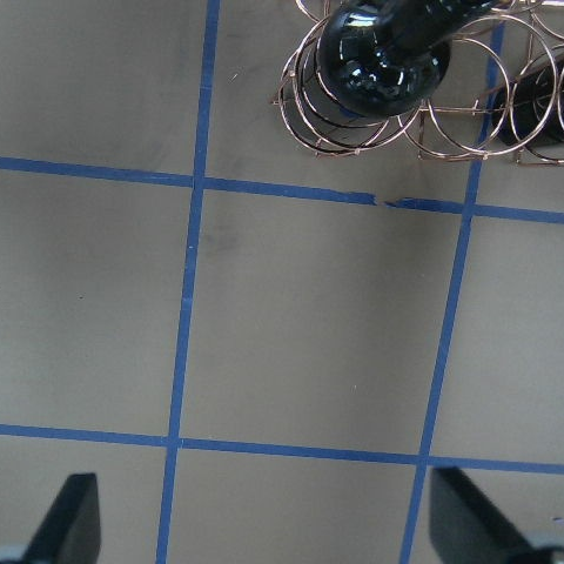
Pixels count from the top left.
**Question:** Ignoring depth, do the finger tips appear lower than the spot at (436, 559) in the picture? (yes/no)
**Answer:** No.

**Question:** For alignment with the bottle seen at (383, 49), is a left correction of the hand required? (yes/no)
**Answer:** no

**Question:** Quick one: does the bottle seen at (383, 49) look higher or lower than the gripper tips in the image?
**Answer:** In the image, the bottle seen at (383, 49) appears higher than the gripper tips.

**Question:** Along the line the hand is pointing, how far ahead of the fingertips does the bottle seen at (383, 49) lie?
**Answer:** Around 12.9 centimeters forward.

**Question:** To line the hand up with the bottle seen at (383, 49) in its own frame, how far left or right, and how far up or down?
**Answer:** Move 7.0 centimeters right and 16.5 centimeters up.

